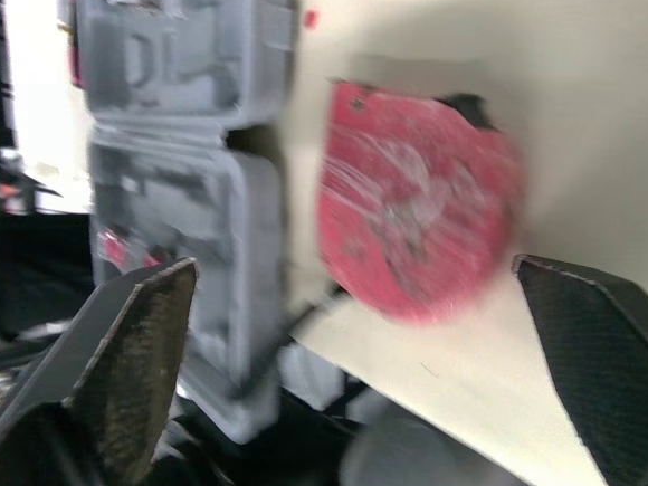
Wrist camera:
### which one closer to camera, the point at (301, 132) or the point at (453, 356)? Use a full sentence.
When the point at (301, 132) and the point at (453, 356) are compared by distance to the camera, the closer is the point at (453, 356).

### Determine whether the point at (211, 235) or the point at (521, 211) is closer to the camera. Use a full sentence.
Of the point at (211, 235) and the point at (521, 211), the camera is closer to the point at (521, 211).

### Guess how far the point at (259, 10) is from the lens. [centimetres] Use a full sentence.
Measured from the camera, the point at (259, 10) is 13.5 centimetres away.

